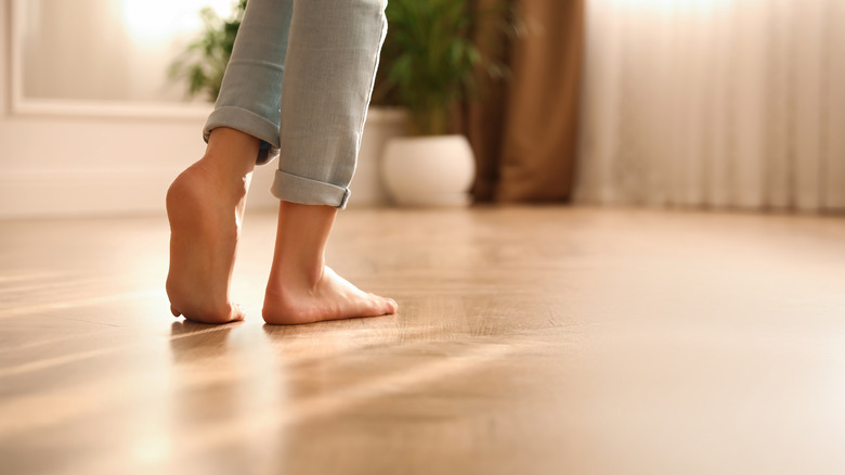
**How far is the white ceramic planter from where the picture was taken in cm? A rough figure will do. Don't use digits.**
four hundred twenty-seven centimetres

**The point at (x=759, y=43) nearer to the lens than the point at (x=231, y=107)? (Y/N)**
N

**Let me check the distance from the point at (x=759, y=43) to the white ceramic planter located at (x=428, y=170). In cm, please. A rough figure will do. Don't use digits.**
one hundred nine centimetres

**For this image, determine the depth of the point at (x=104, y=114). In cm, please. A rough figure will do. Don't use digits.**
three hundred seventy-six centimetres

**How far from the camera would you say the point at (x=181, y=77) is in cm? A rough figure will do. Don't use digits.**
four hundred eighteen centimetres

